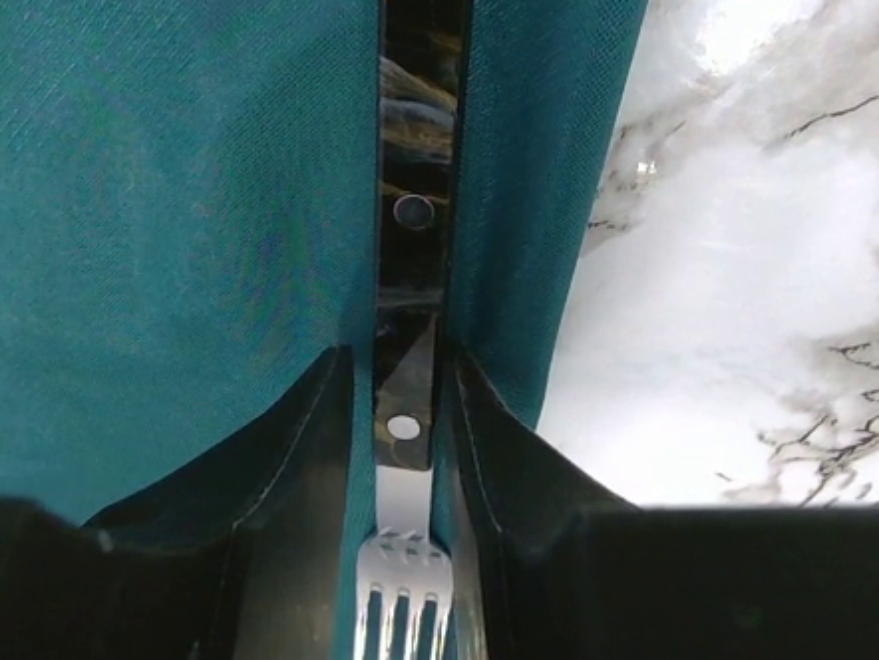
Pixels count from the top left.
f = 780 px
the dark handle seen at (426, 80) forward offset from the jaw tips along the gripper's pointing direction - 0.3 inches
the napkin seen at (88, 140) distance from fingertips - 2.7 inches
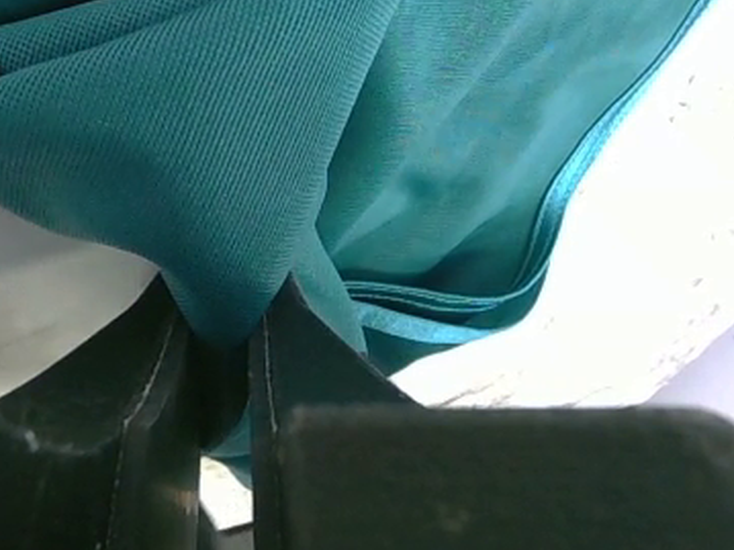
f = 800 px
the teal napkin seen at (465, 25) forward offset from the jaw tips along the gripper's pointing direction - 1.7 inches
